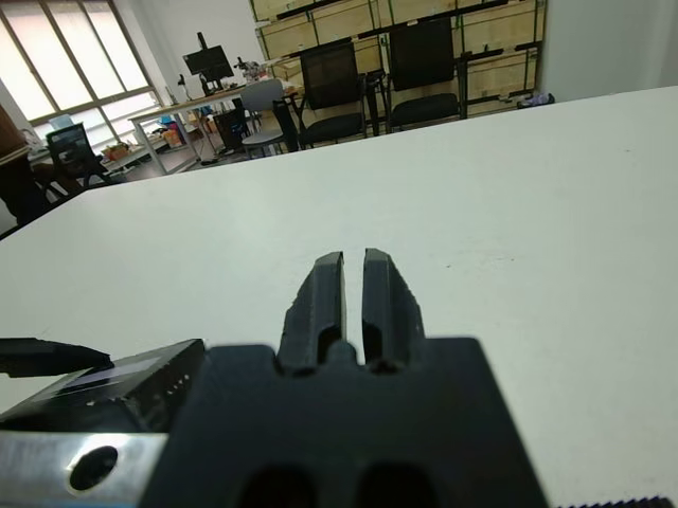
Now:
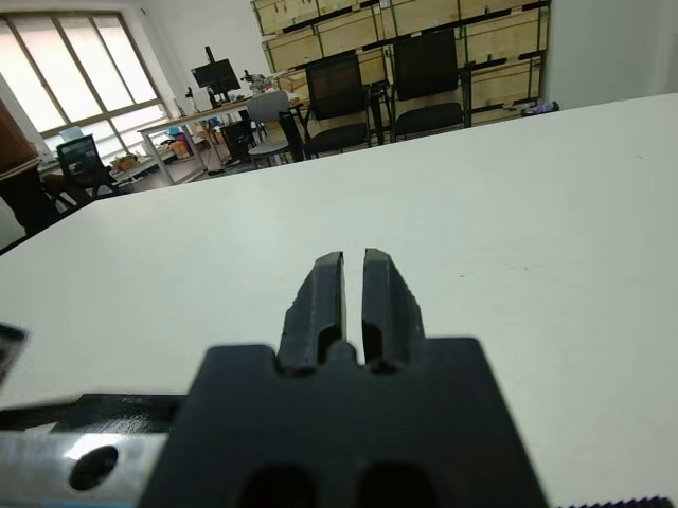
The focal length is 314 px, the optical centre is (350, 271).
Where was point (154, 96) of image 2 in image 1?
[145, 84]
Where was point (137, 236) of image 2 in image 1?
[130, 227]
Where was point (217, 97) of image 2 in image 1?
[210, 85]
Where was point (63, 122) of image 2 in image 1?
[52, 110]
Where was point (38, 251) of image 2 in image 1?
[30, 241]
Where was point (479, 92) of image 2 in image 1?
[475, 83]
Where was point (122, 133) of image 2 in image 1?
[113, 122]
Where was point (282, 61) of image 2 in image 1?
[276, 49]
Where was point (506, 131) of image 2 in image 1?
[501, 123]
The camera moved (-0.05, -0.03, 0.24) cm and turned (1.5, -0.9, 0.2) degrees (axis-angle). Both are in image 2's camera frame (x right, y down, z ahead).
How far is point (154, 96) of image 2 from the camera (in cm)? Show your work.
Same point in image 1: (145, 84)
Lens distortion: small
Without the rotation = (145, 84) rotated by (-1.5, 0.9, -0.2) degrees = (154, 97)
Parallax in y = 97 - 96 = 1 px, too small to triangulate
Depth ~ 450.7 cm
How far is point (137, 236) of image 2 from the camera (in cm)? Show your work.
Same point in image 1: (130, 227)
Lens distortion: small
Without the rotation = (130, 227) rotated by (-1.5, 0.9, -0.2) degrees = (138, 237)
Parallax in x = 138 - 137 = 1 px, too small to triangulate
Depth ~ 48.8 cm
